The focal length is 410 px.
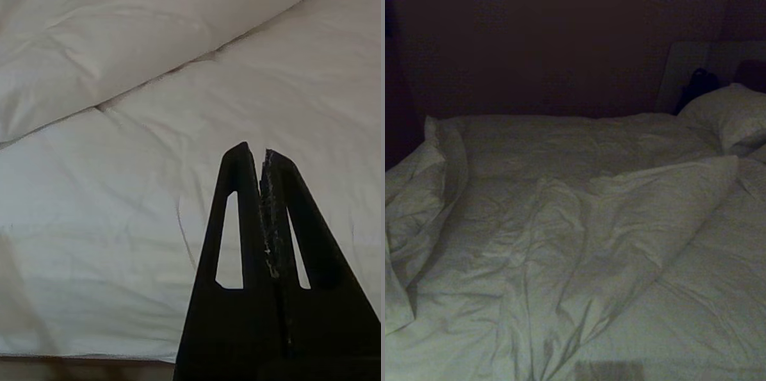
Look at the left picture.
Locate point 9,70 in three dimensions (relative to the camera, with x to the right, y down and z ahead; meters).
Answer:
(-0.202, -0.135, 0.481)

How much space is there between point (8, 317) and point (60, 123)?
0.773 ft

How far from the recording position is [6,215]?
45.4cm

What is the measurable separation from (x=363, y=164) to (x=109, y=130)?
29.3 cm

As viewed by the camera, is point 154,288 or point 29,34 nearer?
point 154,288

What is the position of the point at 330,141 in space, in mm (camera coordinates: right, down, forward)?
(159, -55, 456)

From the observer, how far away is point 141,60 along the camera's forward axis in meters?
0.543

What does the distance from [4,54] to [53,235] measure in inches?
11.21

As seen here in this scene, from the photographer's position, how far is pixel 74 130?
50.2cm

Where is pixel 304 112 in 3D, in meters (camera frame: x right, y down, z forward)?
(0.141, -0.097, 0.500)

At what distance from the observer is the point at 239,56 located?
2.022 ft

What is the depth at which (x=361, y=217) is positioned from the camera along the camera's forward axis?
0.399 meters

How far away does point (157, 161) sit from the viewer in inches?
18.28

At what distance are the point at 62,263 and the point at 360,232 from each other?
308 millimetres

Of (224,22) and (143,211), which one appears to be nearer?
(143,211)

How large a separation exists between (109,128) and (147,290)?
0.647 ft

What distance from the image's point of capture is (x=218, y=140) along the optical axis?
0.476m

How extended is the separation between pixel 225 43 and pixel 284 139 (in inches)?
9.71

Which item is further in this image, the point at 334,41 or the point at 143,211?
the point at 334,41

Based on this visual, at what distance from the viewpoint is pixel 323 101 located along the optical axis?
1.685 ft

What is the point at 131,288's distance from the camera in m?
0.446
